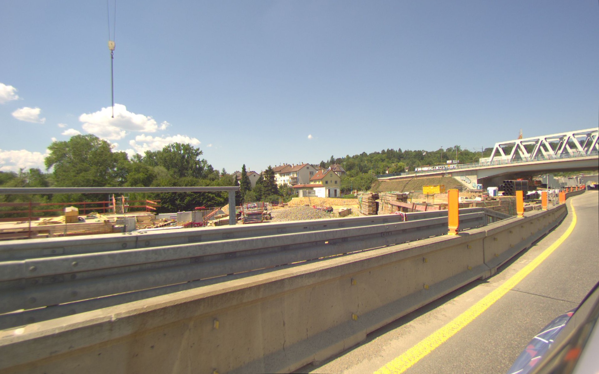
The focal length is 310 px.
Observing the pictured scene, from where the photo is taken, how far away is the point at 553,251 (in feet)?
24.8

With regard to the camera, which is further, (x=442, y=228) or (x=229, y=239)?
(x=229, y=239)

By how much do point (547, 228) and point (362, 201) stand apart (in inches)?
612

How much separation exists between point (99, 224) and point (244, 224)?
10130 mm

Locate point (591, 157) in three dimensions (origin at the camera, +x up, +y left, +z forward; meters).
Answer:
(5.61, -65.37, 68.54)

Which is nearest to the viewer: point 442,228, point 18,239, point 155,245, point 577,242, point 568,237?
point 442,228

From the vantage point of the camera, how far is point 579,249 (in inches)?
304

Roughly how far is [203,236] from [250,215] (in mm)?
4024

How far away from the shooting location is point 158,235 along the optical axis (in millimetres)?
17797

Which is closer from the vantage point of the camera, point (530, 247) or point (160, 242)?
point (530, 247)

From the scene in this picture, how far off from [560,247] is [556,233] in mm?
3279

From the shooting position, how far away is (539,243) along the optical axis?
862 centimetres

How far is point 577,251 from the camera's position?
7405 millimetres

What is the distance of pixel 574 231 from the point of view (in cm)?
1115

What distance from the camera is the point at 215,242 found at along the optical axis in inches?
902

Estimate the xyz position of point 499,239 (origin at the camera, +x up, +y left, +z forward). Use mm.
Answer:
(-1084, -4060, 6180)

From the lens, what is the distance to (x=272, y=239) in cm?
2400

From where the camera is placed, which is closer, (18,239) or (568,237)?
(568,237)

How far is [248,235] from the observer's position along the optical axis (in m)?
24.1

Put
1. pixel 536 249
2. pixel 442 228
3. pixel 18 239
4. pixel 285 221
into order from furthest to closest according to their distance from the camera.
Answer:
1. pixel 285 221
2. pixel 18 239
3. pixel 536 249
4. pixel 442 228

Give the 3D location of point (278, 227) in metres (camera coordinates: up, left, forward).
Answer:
(-3.47, 1.40, 24.96)

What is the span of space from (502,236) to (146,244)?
1695cm

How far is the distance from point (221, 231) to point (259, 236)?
300 centimetres
